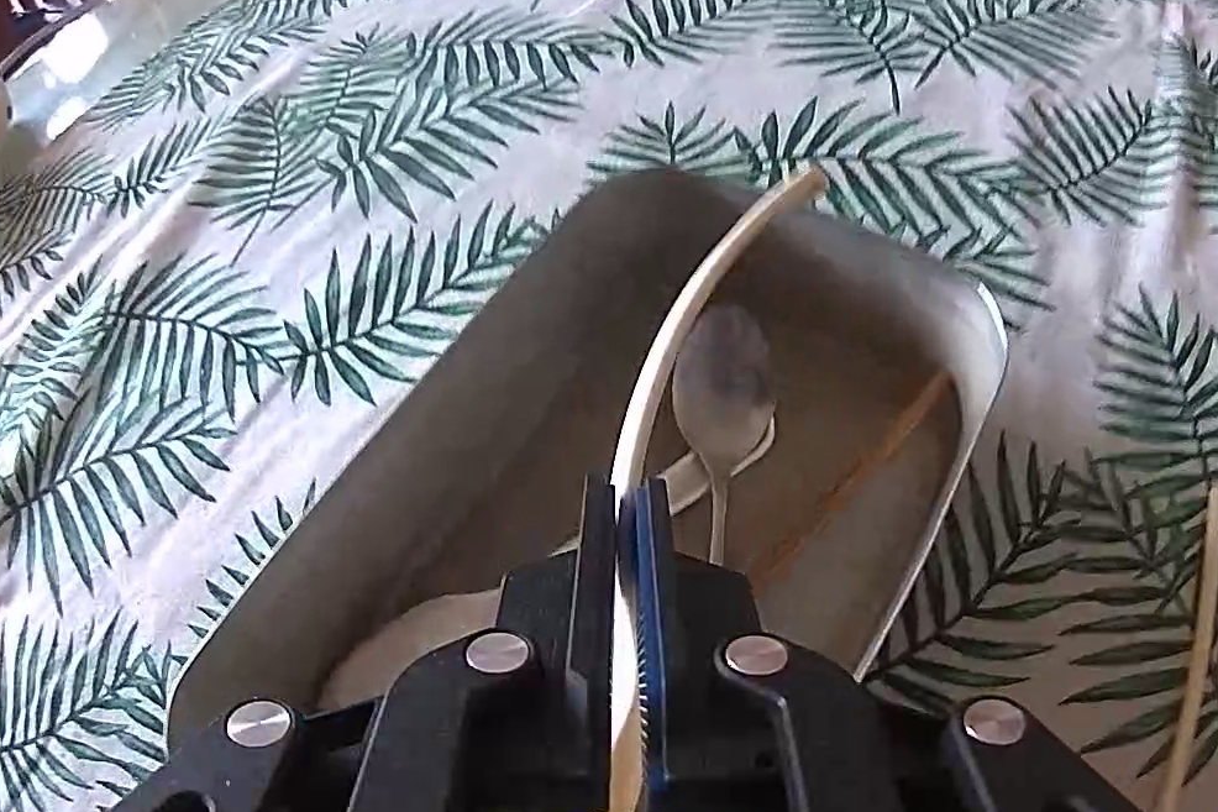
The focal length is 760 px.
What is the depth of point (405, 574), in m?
0.194
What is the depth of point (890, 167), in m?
0.278
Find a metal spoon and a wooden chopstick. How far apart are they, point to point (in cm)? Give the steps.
Metal spoon: at (725, 406), depth ≈ 20.3 cm
Wooden chopstick: at (918, 410), depth ≈ 20.6 cm
Offset in the image plane ≈ 5.7 cm
Depth offset = 20.6 − 20.3 = 0.3 cm
Distance = √(offset in the image plane² + depth offset²) = √(5.7² + 0.3²) = 5.7 cm
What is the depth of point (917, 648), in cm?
17.2
